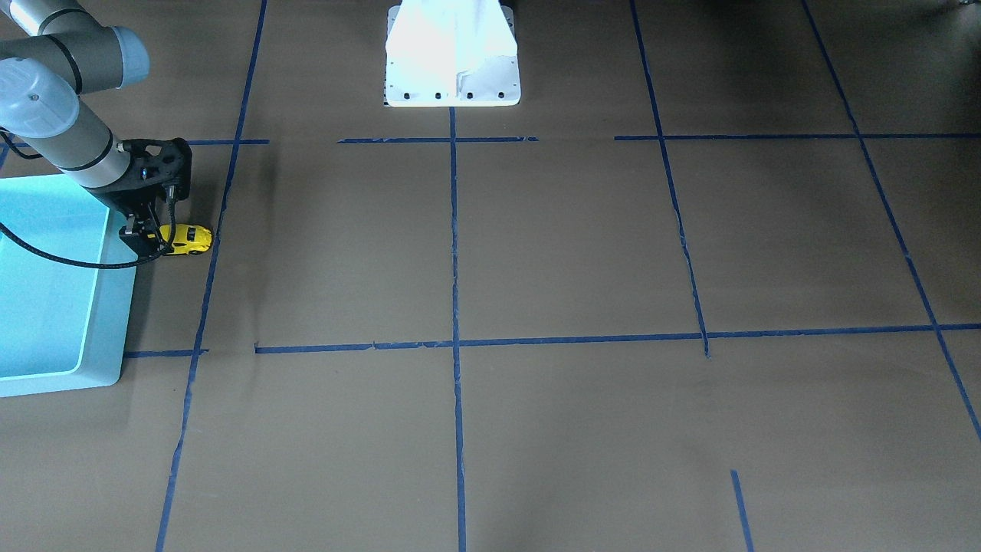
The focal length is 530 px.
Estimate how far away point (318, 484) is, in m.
0.746
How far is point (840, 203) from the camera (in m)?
0.975
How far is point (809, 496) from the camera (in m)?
0.763
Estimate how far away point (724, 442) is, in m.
0.786
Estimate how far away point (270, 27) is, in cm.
108.8
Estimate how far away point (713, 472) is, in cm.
76.6
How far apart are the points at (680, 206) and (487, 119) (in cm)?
39.7
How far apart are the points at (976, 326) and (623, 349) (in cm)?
60.1
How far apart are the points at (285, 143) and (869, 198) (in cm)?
108.6
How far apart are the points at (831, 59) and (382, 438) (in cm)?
118.3
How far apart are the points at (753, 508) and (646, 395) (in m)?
0.209
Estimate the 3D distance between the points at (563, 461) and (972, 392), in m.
0.670
